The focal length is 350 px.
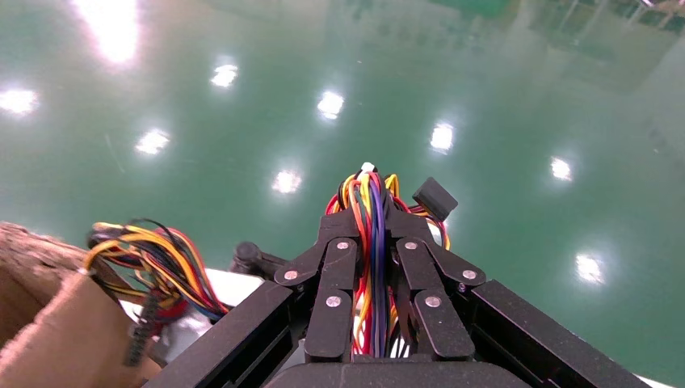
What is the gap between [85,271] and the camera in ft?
0.929

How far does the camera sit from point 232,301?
325 millimetres

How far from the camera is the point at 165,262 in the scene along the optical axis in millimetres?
295

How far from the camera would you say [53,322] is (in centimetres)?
25.6
